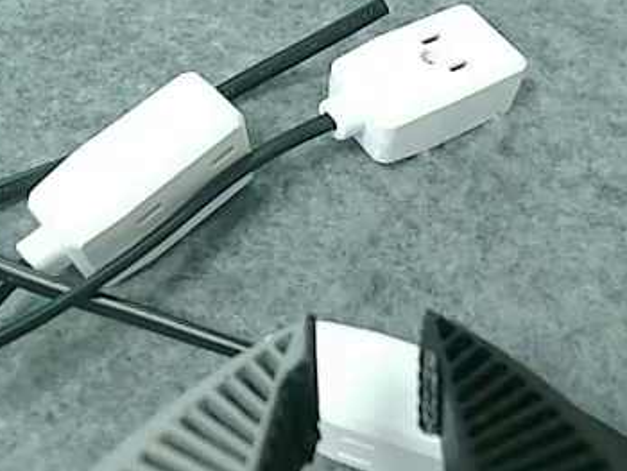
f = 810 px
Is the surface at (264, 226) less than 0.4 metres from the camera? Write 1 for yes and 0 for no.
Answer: 1
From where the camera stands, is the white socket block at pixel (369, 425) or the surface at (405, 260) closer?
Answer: The white socket block at pixel (369, 425).
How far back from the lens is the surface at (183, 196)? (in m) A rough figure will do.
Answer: 0.18 metres.
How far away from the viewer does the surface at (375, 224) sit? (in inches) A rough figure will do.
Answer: 8 inches.
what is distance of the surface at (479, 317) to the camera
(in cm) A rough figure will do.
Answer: 19 centimetres.
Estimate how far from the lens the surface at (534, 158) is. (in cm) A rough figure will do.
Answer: 22 centimetres.
